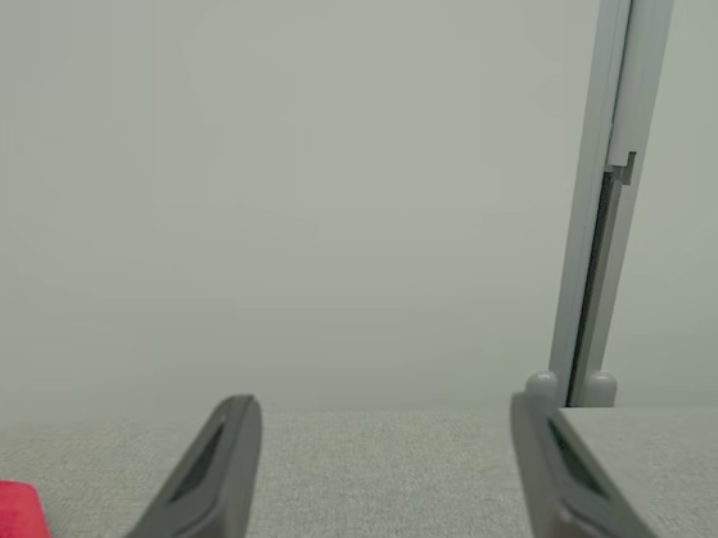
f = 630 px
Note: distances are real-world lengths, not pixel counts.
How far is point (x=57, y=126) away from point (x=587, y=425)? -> roughly 59.2 cm
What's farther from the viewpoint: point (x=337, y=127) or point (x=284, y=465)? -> point (x=337, y=127)
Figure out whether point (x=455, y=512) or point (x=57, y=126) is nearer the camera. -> point (x=455, y=512)
